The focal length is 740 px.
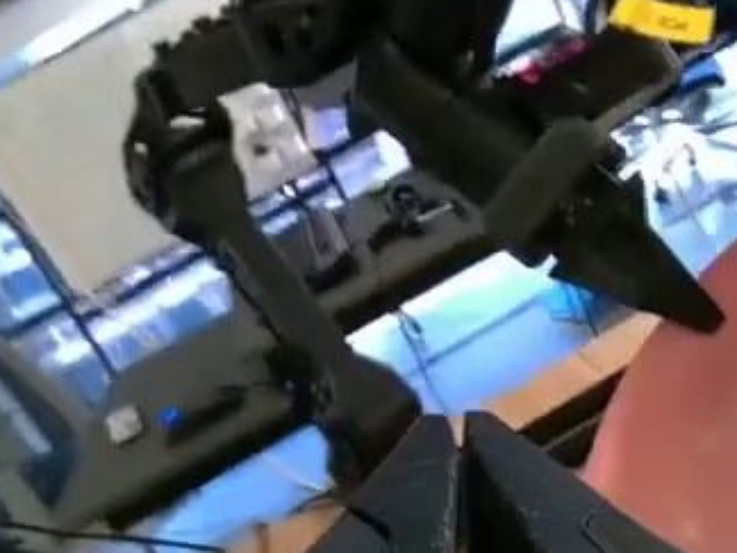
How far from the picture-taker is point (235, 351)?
117.0 cm

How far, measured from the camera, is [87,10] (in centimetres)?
317.9

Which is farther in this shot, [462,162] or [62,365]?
[62,365]

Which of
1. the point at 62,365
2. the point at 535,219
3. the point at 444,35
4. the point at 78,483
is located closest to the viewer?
the point at 535,219

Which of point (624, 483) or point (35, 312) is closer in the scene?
point (624, 483)

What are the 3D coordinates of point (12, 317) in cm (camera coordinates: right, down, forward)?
(-160.5, 18.6, 334.2)

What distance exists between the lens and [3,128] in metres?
2.907

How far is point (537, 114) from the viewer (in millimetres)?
345

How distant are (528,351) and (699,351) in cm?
240.6

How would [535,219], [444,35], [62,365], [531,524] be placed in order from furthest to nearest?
[62,365] → [444,35] → [535,219] → [531,524]

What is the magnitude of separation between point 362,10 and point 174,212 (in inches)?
10.72

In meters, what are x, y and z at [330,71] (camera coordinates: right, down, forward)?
(-0.019, -0.106, 0.389)

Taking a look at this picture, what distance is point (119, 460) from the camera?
3.388 ft

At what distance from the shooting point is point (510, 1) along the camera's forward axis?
1.038ft

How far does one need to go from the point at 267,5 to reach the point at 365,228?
724 millimetres

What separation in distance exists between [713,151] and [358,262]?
303.5cm

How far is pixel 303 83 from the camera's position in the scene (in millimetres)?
396

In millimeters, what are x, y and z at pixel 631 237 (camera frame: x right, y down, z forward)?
(116, -17, 322)

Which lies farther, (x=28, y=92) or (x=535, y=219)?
(x=28, y=92)

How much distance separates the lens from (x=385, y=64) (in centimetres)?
35.7

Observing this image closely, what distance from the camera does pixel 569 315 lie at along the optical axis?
2.761 metres

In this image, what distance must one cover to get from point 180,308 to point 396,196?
226.3 centimetres

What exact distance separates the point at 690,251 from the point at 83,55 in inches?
97.53
